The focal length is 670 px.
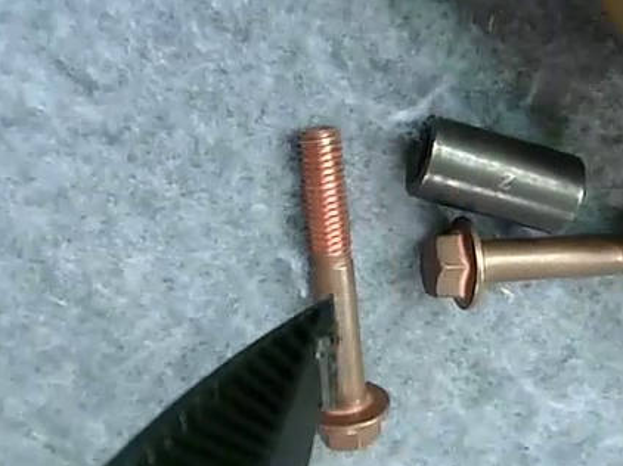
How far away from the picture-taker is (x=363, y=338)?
163 mm

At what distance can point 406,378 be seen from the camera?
0.168 meters

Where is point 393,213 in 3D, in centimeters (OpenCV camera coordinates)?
(1.9, -0.5, 15.2)

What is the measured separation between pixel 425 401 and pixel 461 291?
0.132 ft

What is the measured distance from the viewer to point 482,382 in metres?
0.170

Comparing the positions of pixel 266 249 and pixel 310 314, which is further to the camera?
pixel 266 249

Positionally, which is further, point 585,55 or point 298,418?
point 585,55

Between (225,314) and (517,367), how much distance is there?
0.248ft

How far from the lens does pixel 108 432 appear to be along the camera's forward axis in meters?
0.168

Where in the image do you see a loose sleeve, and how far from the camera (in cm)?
(498, 174), 13.4 cm

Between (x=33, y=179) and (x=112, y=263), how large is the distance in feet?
0.079

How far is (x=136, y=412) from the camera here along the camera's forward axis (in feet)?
0.545

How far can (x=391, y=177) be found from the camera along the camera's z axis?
0.489 ft

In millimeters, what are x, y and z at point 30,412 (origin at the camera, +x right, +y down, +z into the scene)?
(-66, 42, 164)

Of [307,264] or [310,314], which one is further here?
[307,264]

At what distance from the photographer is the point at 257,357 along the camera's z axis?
11.4cm

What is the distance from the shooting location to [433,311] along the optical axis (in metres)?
0.162

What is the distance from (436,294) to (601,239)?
0.042 m
